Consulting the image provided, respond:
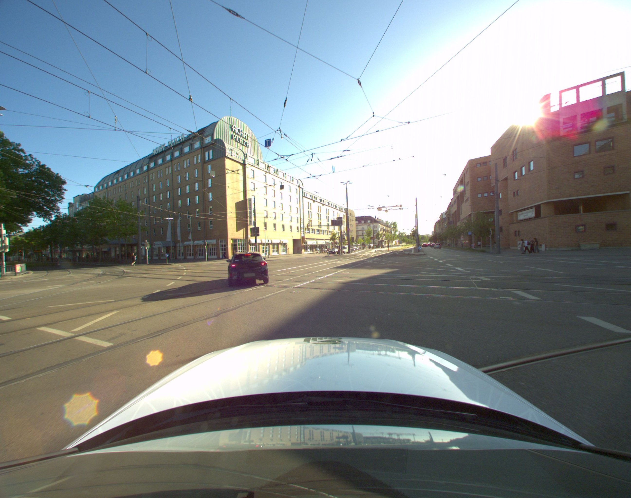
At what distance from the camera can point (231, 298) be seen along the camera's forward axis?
6.96 metres

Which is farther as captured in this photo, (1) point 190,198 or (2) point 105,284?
(1) point 190,198

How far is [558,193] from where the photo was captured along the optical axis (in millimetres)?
30252

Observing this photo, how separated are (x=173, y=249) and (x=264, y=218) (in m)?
21.7

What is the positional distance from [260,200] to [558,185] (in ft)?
163

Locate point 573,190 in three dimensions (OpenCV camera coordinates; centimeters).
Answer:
(3160, -711, 2945)

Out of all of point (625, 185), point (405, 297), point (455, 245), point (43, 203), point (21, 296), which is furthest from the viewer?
point (455, 245)

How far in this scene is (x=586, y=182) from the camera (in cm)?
2875

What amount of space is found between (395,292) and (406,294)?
1.15ft

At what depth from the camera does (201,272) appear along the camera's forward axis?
1449 cm

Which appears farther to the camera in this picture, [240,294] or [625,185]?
[625,185]

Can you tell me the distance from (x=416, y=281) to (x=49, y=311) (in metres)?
10.8

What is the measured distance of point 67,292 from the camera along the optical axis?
27.6 feet

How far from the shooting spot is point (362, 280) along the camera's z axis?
32.5ft

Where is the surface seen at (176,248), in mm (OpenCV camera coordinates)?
(-32737, 148, 53824)

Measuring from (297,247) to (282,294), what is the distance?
6410cm

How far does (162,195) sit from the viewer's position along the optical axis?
2215 inches

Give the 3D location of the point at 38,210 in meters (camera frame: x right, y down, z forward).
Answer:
(-53.52, -6.87, 44.89)

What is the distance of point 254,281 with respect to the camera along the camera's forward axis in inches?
393

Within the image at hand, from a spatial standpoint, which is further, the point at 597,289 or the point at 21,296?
the point at 21,296

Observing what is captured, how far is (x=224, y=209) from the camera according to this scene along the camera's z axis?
44.7 m

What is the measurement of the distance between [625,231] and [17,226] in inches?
2794

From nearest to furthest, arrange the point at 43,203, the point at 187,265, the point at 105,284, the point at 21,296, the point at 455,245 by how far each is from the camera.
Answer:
the point at 21,296, the point at 105,284, the point at 187,265, the point at 43,203, the point at 455,245
